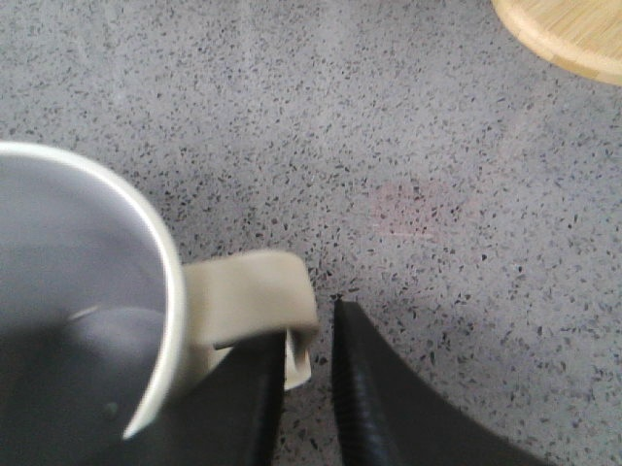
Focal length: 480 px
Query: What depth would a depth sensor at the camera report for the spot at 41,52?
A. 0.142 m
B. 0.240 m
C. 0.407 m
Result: B
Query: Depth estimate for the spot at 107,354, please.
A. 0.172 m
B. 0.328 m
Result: A
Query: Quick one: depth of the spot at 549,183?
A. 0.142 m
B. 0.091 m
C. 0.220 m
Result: C
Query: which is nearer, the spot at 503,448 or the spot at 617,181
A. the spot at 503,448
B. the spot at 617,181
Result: A
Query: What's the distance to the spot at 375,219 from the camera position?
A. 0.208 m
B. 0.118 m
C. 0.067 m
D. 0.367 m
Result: A
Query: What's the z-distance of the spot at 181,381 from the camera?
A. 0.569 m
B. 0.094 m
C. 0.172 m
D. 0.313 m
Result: B
